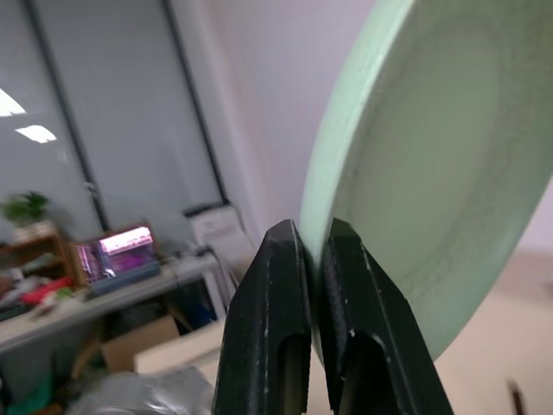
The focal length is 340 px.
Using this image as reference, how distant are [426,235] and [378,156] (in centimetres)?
7.3

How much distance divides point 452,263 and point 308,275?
0.13 meters

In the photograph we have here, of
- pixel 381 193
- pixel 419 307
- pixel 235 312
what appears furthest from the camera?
pixel 419 307

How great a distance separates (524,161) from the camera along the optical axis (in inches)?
6.55

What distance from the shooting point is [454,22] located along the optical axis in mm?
109

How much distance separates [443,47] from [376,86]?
6.9 centimetres

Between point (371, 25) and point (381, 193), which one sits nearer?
point (371, 25)

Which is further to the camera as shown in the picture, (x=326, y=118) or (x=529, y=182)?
(x=529, y=182)

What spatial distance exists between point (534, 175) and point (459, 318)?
8.0cm

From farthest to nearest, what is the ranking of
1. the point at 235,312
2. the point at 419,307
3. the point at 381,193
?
the point at 419,307
the point at 381,193
the point at 235,312

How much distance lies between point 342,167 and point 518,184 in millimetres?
149

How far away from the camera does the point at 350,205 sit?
4.14 inches

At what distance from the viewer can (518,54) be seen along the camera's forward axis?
14.2 centimetres

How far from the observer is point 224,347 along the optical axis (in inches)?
2.42

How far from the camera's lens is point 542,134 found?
0.16 meters

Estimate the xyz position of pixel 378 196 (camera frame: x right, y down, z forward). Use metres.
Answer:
(0.036, -0.004, 0.116)

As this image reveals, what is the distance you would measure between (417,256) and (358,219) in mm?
70

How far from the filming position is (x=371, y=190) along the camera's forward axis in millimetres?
111

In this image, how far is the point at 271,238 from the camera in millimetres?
76

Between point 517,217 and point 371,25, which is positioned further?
point 517,217

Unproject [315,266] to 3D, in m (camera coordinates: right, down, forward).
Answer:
(0.009, 0.013, 0.074)

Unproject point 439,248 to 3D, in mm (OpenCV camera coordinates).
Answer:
(85, 21, 173)

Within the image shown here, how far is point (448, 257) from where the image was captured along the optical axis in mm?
174
